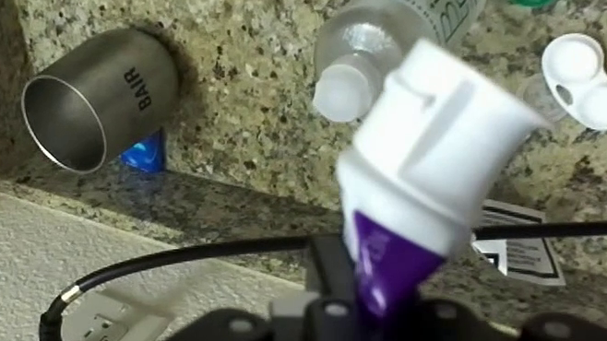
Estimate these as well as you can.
Which of the bottle and the mug is at the front, depth-wise?
=> the bottle
I'd like the real length of the mug, please. (Unit: centimetres) Round it. Don't use digits.
=> twelve centimetres
Camera distance of the toothpaste? (Unit: centimetres) Round it. Don't use digits.
=> twelve centimetres
